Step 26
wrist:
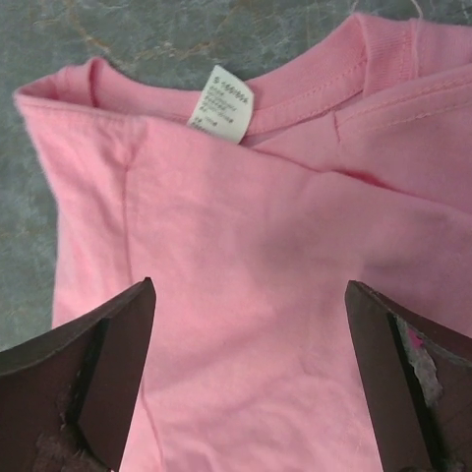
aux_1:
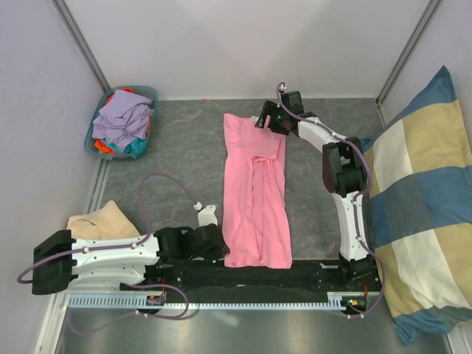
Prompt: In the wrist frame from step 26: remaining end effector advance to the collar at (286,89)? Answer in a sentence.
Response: Along where the gripper points, the separation between its tips and the collar at (286,89) is 0.07 metres.

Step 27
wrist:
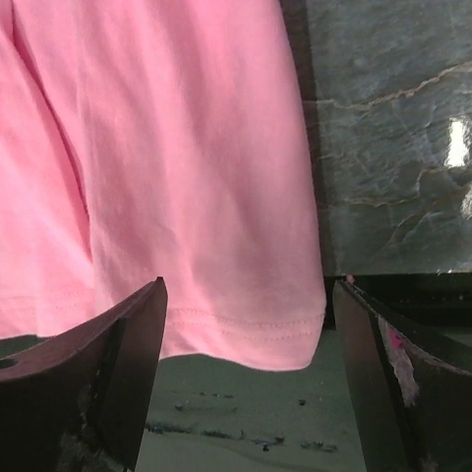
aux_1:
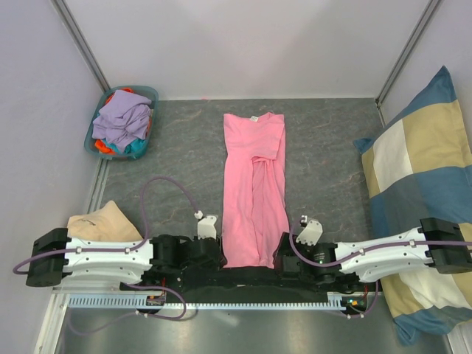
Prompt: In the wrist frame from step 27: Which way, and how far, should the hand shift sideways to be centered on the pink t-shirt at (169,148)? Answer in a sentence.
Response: The lateral offset of the pink t-shirt at (169,148) from the gripper fingertips is 0.03 metres to the left.

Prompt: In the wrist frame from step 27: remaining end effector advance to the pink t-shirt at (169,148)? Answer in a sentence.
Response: The fingertips would come level with the pink t-shirt at (169,148) after a forward move of 0.04 metres.

